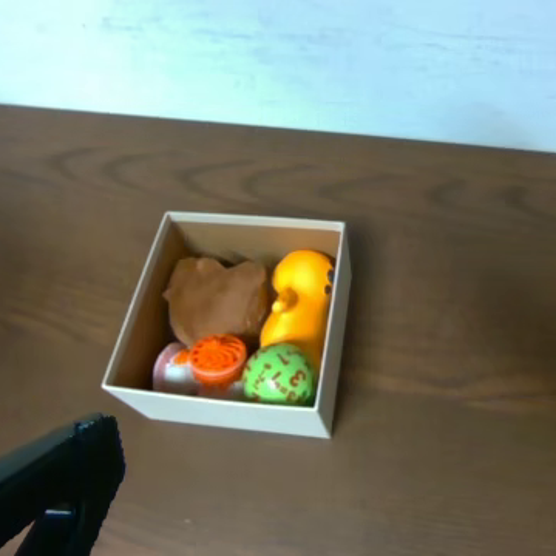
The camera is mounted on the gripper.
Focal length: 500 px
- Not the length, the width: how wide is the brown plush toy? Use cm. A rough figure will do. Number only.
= 10
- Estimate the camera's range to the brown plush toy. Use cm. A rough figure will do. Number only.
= 48
